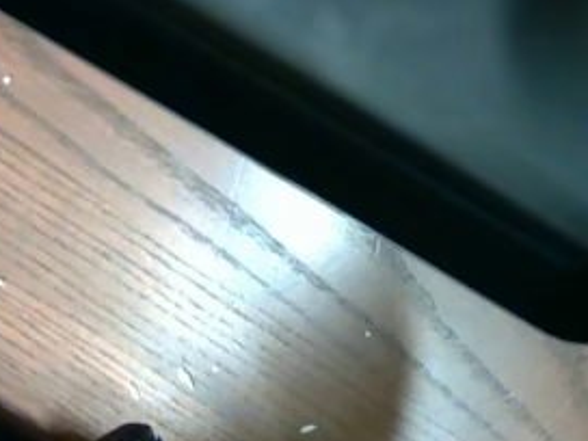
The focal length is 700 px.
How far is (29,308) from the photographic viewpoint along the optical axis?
0.962 ft

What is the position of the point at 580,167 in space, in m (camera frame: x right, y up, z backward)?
(0.091, 0.017, -0.212)

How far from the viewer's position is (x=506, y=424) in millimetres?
254

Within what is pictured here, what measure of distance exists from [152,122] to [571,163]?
14.1 centimetres

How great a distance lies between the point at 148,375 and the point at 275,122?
120 mm

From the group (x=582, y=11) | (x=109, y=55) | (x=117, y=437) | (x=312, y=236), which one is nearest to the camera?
(x=117, y=437)

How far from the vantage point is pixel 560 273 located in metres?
0.22

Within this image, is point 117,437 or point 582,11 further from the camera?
point 582,11

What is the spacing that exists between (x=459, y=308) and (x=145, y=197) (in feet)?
0.38

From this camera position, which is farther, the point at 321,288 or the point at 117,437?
the point at 321,288

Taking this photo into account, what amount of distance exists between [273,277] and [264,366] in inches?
1.46

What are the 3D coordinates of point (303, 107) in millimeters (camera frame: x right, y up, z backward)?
(4, 37, -233)

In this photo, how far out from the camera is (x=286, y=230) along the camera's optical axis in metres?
0.25

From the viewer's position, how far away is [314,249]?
25.2 centimetres

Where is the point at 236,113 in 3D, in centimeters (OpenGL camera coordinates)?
(-1.6, 3.3, -22.5)

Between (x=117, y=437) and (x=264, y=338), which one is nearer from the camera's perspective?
(x=117, y=437)

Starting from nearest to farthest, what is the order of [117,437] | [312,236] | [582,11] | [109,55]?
[117,437] → [582,11] → [109,55] → [312,236]

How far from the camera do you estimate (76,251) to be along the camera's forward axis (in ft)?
0.92

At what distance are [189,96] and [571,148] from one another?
4.67 inches

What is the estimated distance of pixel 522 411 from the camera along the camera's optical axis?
0.25 metres

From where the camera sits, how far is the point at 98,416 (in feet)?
0.99

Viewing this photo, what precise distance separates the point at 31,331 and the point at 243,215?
0.332ft

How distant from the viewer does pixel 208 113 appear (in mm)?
218
